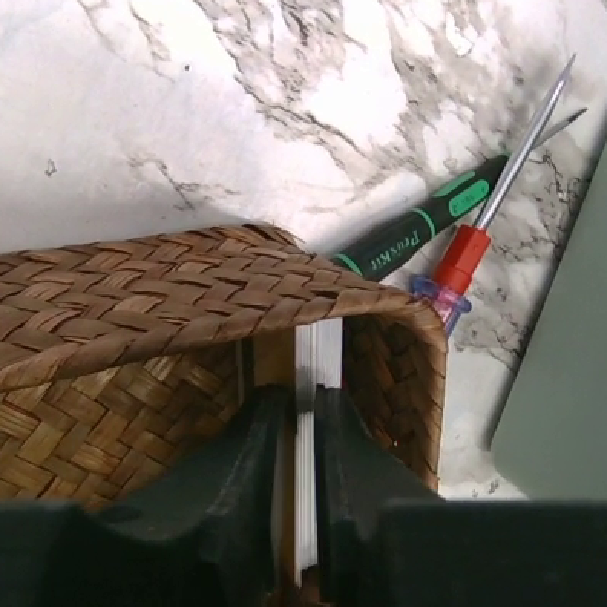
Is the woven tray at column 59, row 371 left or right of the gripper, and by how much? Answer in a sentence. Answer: It comes to 1.7 inches to the left.
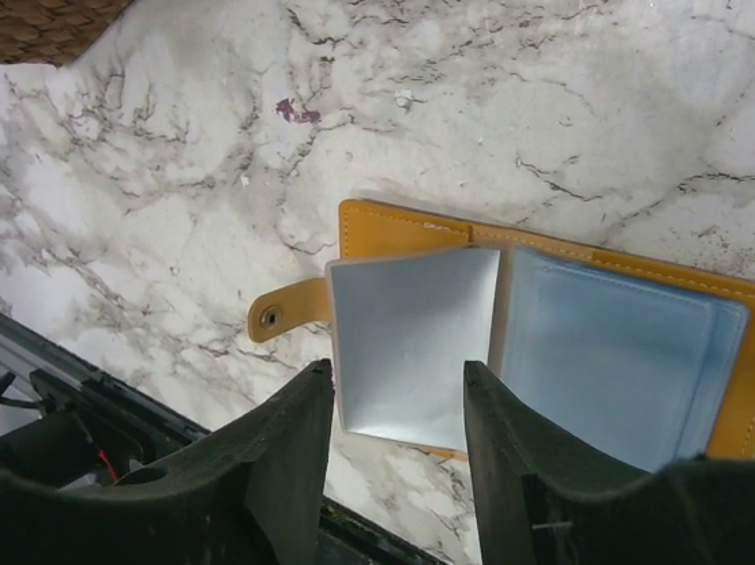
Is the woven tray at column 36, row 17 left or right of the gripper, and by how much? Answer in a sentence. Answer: It comes to 6.8 inches to the left.
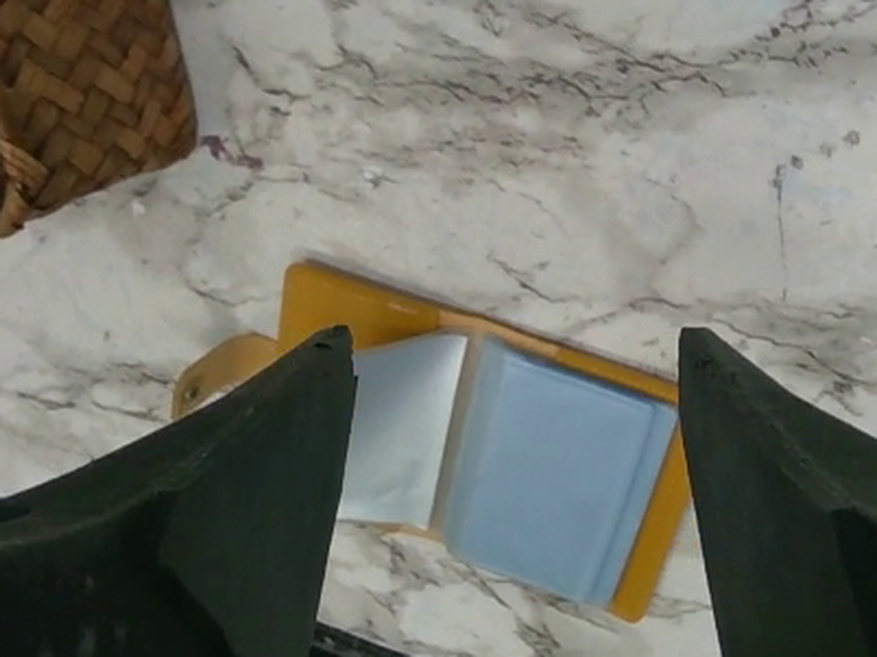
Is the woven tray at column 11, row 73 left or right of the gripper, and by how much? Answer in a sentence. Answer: It comes to 5.5 inches to the left.
